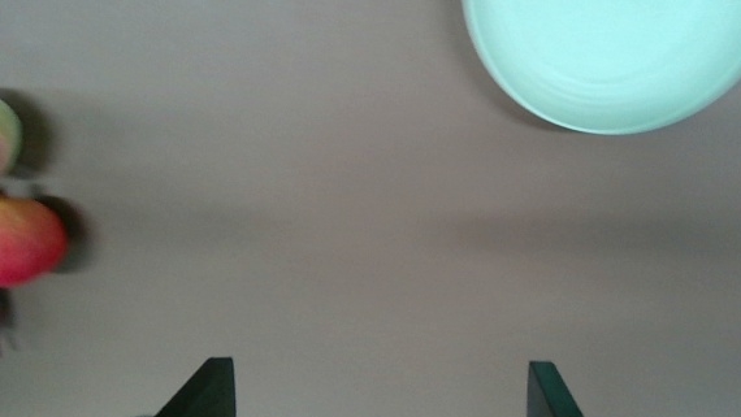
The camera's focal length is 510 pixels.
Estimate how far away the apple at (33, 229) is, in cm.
44.4
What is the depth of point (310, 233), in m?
0.458
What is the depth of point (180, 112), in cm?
43.4
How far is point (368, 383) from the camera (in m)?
0.500
